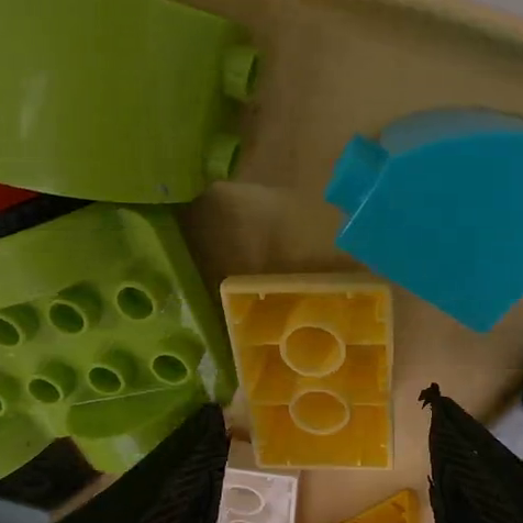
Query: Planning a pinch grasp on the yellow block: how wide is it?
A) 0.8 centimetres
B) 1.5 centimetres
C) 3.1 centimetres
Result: C
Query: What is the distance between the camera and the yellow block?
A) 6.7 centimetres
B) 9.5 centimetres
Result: B
